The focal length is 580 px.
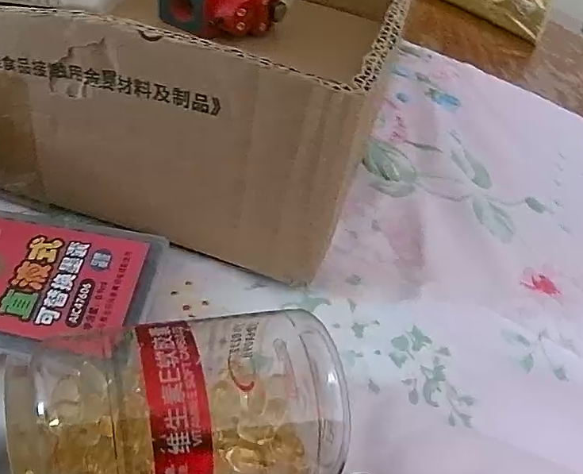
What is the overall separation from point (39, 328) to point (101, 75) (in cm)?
7.4

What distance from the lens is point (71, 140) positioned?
17.3 cm

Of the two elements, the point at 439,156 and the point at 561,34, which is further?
the point at 561,34

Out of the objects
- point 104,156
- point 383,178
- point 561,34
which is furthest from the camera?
point 561,34

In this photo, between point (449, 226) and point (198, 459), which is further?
point (449, 226)

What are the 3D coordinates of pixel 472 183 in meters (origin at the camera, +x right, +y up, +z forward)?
(0.085, 0.027, 0.269)

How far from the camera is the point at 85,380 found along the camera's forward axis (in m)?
0.109

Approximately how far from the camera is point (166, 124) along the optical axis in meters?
0.162

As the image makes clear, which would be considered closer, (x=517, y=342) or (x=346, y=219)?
(x=517, y=342)

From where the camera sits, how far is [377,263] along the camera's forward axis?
0.706 ft

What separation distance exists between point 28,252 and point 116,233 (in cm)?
2.9

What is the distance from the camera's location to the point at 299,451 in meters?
0.120

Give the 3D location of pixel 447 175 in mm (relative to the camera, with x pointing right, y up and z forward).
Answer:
(73, 30, 267)

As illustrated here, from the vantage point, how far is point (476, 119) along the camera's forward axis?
0.317 metres

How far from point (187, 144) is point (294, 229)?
3.9cm

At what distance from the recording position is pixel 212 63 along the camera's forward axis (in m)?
0.145

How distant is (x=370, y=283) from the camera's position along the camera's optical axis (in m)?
0.207

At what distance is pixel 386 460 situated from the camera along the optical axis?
0.159m

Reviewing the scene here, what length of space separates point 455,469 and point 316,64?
0.201m

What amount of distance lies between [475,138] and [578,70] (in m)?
0.225

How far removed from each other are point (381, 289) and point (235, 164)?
2.87 inches

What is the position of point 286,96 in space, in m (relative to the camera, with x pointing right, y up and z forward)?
(0.000, 0.035, 0.147)

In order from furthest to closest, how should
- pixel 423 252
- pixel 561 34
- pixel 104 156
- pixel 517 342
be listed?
1. pixel 561 34
2. pixel 423 252
3. pixel 517 342
4. pixel 104 156
